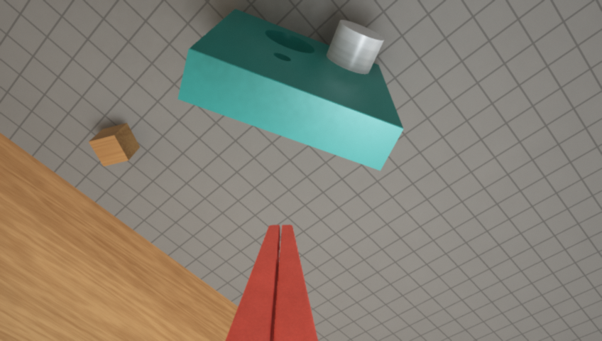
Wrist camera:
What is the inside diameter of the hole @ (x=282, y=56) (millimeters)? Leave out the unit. 14
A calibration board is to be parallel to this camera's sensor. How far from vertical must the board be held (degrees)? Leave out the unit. 59
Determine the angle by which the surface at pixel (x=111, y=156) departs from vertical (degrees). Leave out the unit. 90
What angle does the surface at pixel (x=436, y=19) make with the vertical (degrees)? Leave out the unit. 90
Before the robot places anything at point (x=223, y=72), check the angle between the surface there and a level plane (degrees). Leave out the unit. 0
